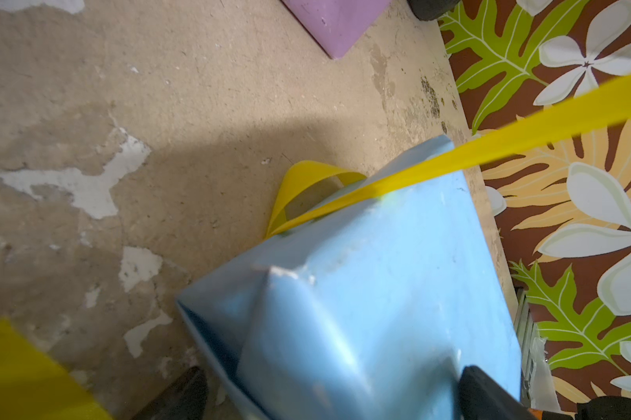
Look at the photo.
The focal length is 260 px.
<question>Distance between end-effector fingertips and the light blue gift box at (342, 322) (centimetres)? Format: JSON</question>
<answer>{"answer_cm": 4.5}</answer>
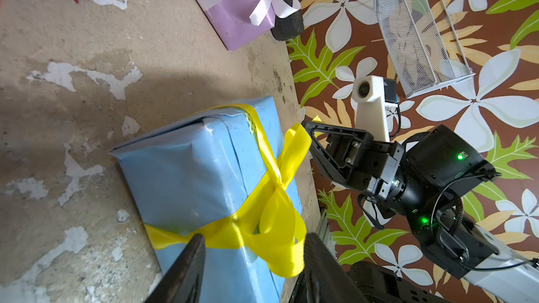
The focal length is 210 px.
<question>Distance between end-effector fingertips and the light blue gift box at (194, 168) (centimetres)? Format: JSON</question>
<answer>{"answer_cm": 5.1}</answer>
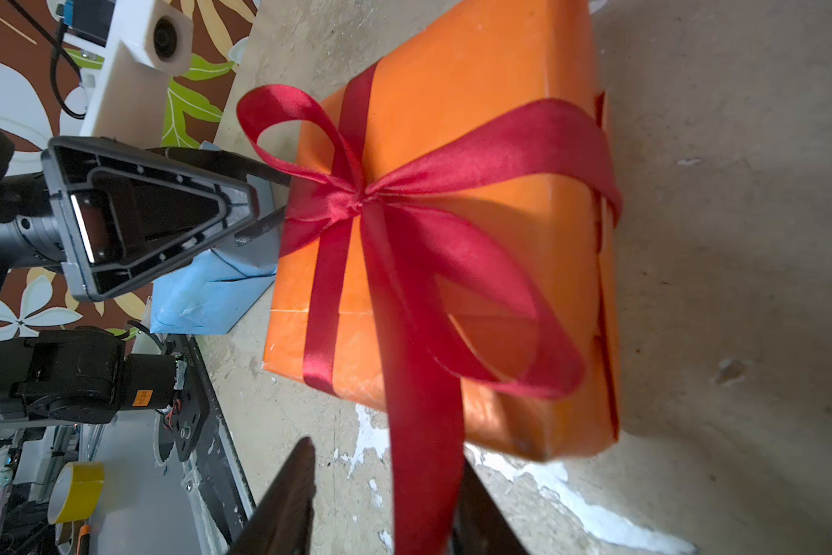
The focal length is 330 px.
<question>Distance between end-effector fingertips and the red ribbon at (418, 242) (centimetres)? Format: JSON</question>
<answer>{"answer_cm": 5.8}</answer>
